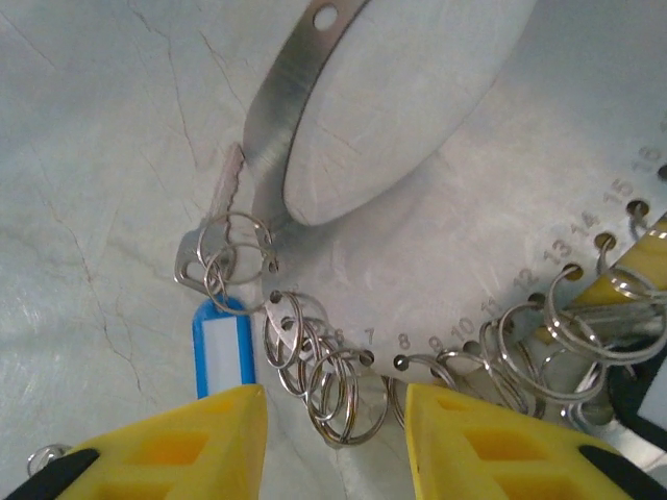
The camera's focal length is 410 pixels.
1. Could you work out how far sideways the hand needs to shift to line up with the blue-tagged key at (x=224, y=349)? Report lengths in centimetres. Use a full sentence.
The off-center distance of the blue-tagged key at (x=224, y=349) from the gripper centerline is 3.6 centimetres left.
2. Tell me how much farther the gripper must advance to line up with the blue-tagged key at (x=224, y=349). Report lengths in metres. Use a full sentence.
Projected onto the approach axis, the distance from the fingertips to the blue-tagged key at (x=224, y=349) comes to 0.039 metres.
